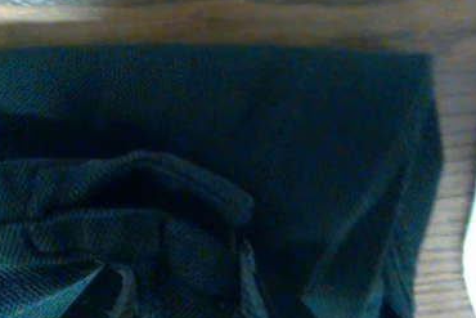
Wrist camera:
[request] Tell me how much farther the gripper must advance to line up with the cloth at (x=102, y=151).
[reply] 1.4cm.
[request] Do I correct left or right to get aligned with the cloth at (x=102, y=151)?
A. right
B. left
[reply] B.
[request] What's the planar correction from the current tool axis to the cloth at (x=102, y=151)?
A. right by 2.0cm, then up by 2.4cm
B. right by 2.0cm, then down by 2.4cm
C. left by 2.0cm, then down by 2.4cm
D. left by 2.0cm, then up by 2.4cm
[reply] D.
